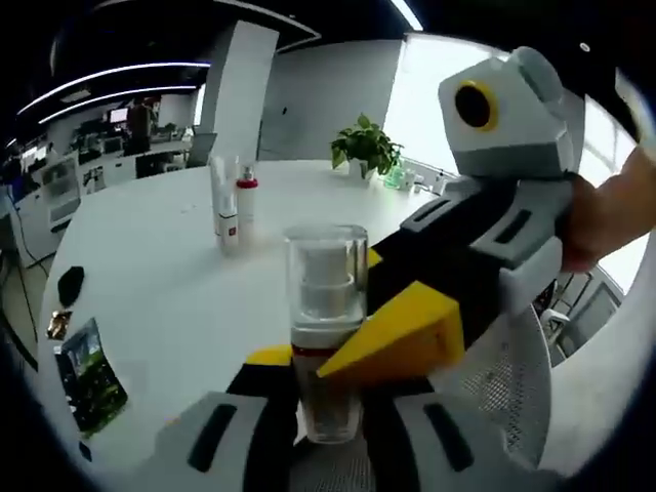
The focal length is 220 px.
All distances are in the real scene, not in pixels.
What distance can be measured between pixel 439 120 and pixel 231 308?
2.566 meters

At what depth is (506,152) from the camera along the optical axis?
7.2 cm

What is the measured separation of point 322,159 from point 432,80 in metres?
1.845

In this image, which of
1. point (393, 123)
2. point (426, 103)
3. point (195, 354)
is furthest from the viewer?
point (393, 123)

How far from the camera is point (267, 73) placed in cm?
217.2

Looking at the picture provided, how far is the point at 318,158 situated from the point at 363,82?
1.271 meters

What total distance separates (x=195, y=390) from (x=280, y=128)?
368.3cm

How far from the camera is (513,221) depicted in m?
0.063

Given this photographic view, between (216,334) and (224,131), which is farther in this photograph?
(224,131)

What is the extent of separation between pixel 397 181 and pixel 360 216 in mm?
678

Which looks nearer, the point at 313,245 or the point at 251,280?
the point at 313,245

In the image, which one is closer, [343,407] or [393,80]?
[343,407]

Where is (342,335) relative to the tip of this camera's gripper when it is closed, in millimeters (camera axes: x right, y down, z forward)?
(6, -21, -56)

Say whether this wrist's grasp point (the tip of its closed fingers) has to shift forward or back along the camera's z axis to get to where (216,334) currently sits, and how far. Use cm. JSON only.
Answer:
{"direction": "forward", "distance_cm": 10.8}

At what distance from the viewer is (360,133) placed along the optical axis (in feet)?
3.323

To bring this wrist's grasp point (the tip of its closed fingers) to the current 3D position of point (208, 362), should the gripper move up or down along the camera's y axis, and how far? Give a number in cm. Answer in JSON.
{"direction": "down", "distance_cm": 8.4}

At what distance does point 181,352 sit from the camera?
19.3 cm

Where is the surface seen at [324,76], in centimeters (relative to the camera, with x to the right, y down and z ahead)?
(-10.3, -246.3, 241.9)

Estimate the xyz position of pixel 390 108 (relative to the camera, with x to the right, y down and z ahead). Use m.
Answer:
(0.710, -1.686, 2.176)

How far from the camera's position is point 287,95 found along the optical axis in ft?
9.338

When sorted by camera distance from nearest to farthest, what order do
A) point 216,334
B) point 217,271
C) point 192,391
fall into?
point 192,391 < point 216,334 < point 217,271

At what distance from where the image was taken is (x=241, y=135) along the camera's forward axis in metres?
2.486

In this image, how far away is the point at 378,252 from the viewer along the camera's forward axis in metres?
0.109

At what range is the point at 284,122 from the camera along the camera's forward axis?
302.7 cm

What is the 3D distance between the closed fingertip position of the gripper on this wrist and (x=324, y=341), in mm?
59

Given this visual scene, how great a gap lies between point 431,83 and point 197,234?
2.699 meters

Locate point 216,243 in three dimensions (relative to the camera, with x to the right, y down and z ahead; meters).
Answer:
(-0.237, -0.007, 0.404)
